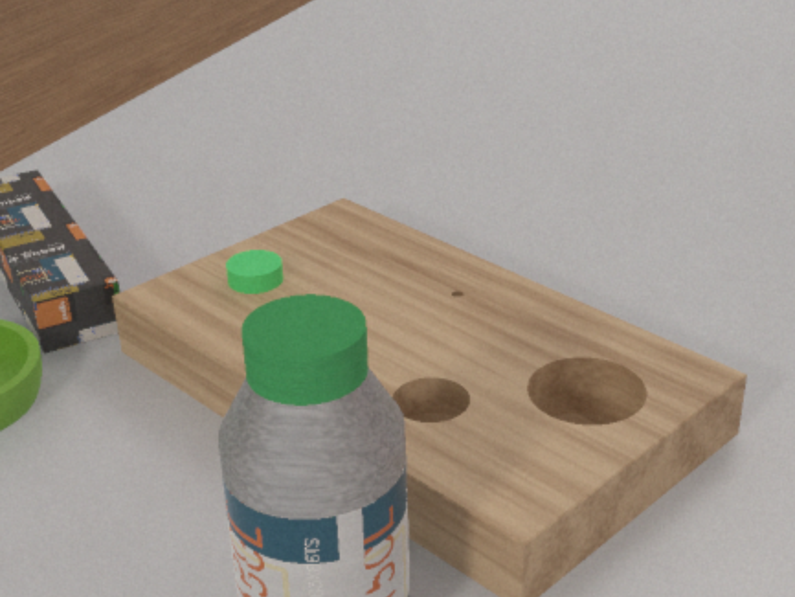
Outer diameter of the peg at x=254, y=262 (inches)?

about 0.8in

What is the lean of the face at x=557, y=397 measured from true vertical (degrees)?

about 0 degrees

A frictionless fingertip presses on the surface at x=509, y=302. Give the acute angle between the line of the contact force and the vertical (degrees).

about 0 degrees

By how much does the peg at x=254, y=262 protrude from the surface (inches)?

about 0.3in

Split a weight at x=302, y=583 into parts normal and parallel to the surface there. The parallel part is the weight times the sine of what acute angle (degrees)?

about 90 degrees

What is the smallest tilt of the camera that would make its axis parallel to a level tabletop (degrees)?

about 30 degrees

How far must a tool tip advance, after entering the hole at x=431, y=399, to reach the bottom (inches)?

about 0.6in

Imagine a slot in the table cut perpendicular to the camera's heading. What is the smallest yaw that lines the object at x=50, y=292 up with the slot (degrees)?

about 62 degrees

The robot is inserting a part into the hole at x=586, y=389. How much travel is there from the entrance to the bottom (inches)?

about 0.9in

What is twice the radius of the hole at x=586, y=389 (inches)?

about 1.6in

